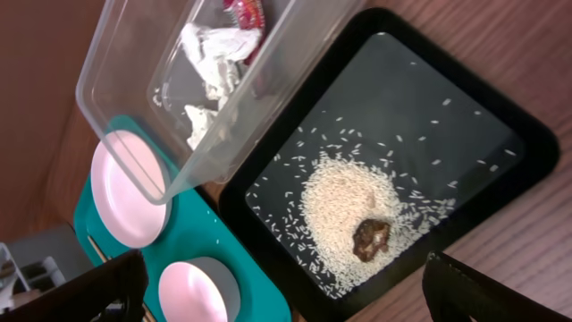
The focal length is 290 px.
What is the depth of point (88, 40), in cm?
47.8
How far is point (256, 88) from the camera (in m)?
0.26
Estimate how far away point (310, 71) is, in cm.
29.5
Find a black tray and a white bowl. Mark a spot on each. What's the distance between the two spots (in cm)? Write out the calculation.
Black tray: at (374, 21), depth ≈ 26.6 cm
White bowl: at (199, 292), depth ≈ 41.9 cm
Gap in the image plane ≈ 37.9 cm
Depth gap = 41.9 − 26.6 = 15.3 cm
Distance = √(gap in the image plane² + depth gap²) = √(37.9² + 15.3²) = 40.9 cm
